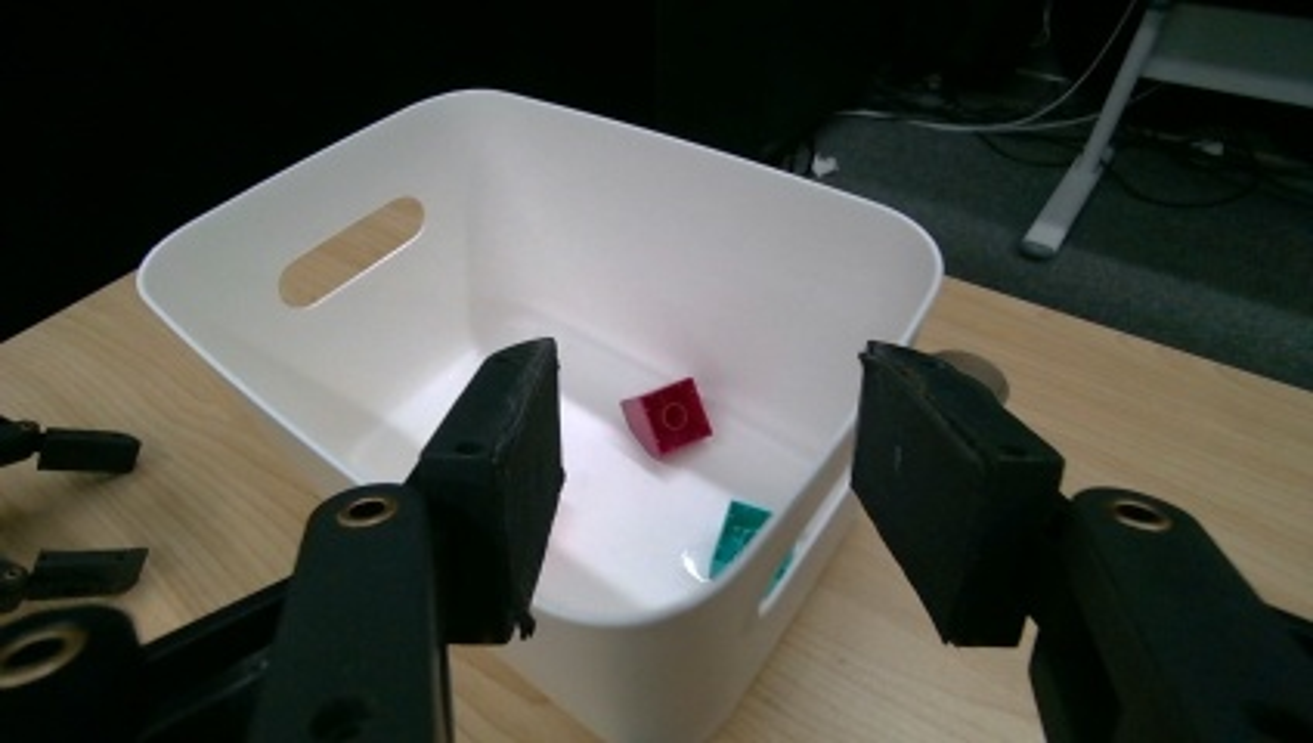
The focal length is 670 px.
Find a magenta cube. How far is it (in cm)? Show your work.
Position in the image: (667, 419)
Edges: (631, 435), (704, 407)
Size in the image = sqrt((704 - 631)^2 + (435 - 407)^2) = 78 px
Physical size: about 4.0 cm
Depth = focal length * physical size / size in the image = 670 * 4.0 / 78 = 34.4 cm
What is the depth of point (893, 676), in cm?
26.9
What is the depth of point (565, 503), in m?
0.334
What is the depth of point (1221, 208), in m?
1.507
